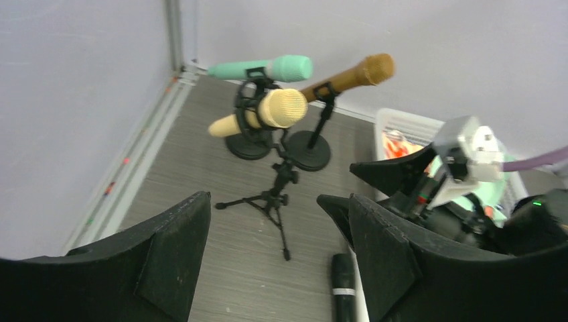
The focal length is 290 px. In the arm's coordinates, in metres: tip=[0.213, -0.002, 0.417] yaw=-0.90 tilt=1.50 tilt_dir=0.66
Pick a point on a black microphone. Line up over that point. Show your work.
Black microphone: pixel (343, 289)
Spot straight below the gripper: (224, 315)
Offset right in the image ≈ 0.195 m
Offset up in the image ≈ 0.043 m
Image right, in the arm's axes = (cos(yaw), sin(yaw)) = (cos(-0.90), sin(-0.90)) = (0.622, -0.783)
Image up, in the arm's axes = (-sin(yaw), cos(yaw)) = (0.783, 0.622)
Move = offset right · image right + offset up · image up = 0.195 · (0.622, -0.783) + 0.043 · (0.783, 0.622) = (0.155, -0.126) m
Target = tip + move = (0.213, -0.002) + (0.155, -0.126) = (0.368, -0.128) m
Distance to move = √(0.155² + (-0.126)²) = 0.200 m
Lined up to begin with (within 0.02 m)? 0.200 ≥ 0.02, so no
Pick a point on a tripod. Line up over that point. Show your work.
Tripod: pixel (274, 194)
Spot straight below the gripper: (224, 315)
Offset right in the image ≈ 0.058 m
Offset up in the image ≈ 0.180 m
Image right, in the arm's axes = (cos(yaw), sin(yaw)) = (cos(-0.90), sin(-0.90)) = (0.622, -0.783)
Image up, in the arm's axes = (-sin(yaw), cos(yaw)) = (0.783, 0.622)
Move = offset right · image right + offset up · image up = 0.058 · (0.622, -0.783) + 0.180 · (0.783, 0.622) = (0.177, 0.067) m
Target = tip + move = (0.213, -0.002) + (0.177, 0.067) = (0.390, 0.065) m
Distance to move = √(0.177² + 0.067²) = 0.189 m
Lined up to begin with (within 0.02 m)? 0.189 ≥ 0.02, so no
